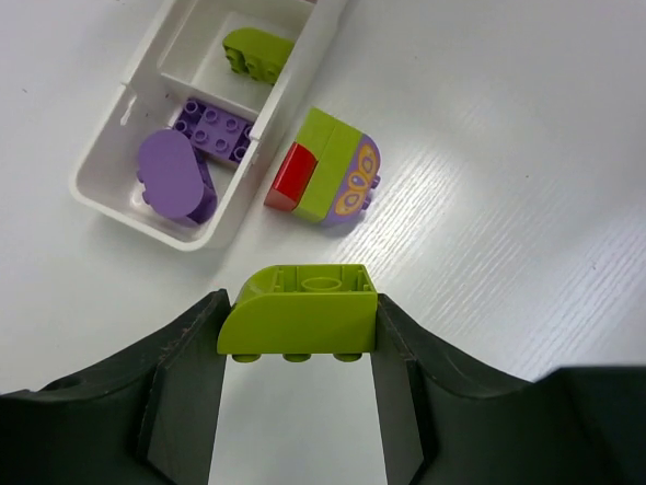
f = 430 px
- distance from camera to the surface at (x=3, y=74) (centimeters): 34.2
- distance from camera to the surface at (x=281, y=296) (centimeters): 12.4
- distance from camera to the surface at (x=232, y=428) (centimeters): 28.5
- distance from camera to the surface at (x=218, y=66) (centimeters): 32.9
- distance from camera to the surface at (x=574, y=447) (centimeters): 3.8
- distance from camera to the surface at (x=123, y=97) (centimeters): 27.7
